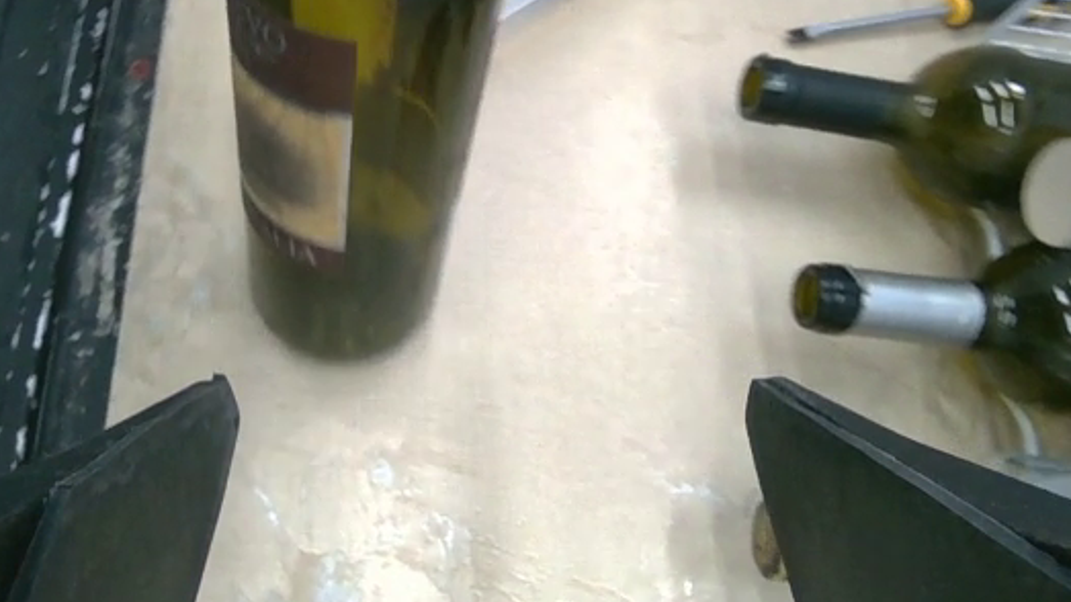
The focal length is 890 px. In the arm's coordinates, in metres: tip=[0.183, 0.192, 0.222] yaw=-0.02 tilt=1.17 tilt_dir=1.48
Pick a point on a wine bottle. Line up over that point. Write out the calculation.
Wine bottle: pixel (992, 99)
Where the gripper would land: (395, 508)
Offset right in the picture ≈ 0.247 m
Offset up in the picture ≈ 0.165 m
Picture right, in the arm's axes = (cos(yaw), sin(yaw)) = (cos(-0.02), sin(-0.02)) = (1.000, -0.020)
Picture up, in the arm's axes = (-sin(yaw), cos(yaw)) = (0.020, 1.000)
Move = offset right · picture right + offset up · picture up = 0.247 · (1.000, -0.020) + 0.165 · (0.020, 1.000) = (0.250, 0.160) m
Target = tip + move = (0.183, 0.192) + (0.250, 0.160) = (0.433, 0.352) m
Length of the move = √(0.250² + 0.160²) = 0.297 m
Lined up to begin with (within 0.02 m)? 0.297 ≥ 0.02, so no
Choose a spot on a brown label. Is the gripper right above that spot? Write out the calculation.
Brown label: pixel (293, 72)
Where the gripper would land: (395, 508)
Offset right in the picture ≈ -0.042 m
Offset up in the picture ≈ 0.090 m
Picture right, in the arm's axes = (cos(yaw), sin(yaw)) = (cos(-0.02), sin(-0.02)) = (1.000, -0.020)
Picture up, in the arm's axes = (-sin(yaw), cos(yaw)) = (0.020, 1.000)
Move = offset right · picture right + offset up · picture up = -0.042 · (1.000, -0.020) + 0.090 · (0.020, 1.000) = (-0.040, 0.091) m
Target = tip + move = (0.183, 0.192) + (-0.040, 0.091) = (0.143, 0.283) m
Length of the move = √((-0.040)² + 0.091²) = 0.099 m
Lined up (within 0.02 m)? 0.099 ≥ 0.02, so no
